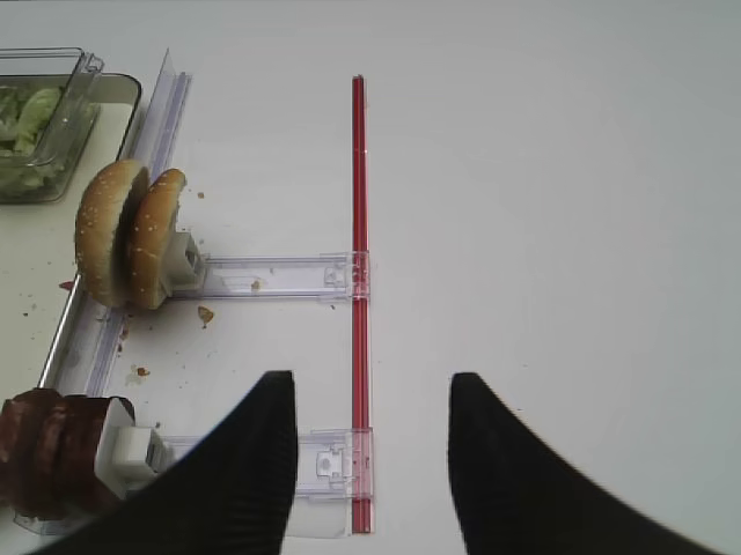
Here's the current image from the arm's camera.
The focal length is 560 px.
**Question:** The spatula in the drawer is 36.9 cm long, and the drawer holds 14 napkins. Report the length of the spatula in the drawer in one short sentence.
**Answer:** The spatula in the drawer is 36.9 cm long.

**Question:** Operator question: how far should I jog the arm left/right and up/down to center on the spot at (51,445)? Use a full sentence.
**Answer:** To aim the arm at the spot at (51,445), jog it 5.2 in to the left and 3.3 in down.

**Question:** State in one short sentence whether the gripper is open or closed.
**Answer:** The gripper is open.

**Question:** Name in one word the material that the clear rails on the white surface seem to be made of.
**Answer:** Plastic.

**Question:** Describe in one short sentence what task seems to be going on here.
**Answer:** The gripper seems to be assembling a burger or sandwich from food items in dispensers.

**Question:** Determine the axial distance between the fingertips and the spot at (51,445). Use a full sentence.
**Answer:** In the gripper's forward direction, the gap from the tips to the spot at (51,445) measures 3.6 in.

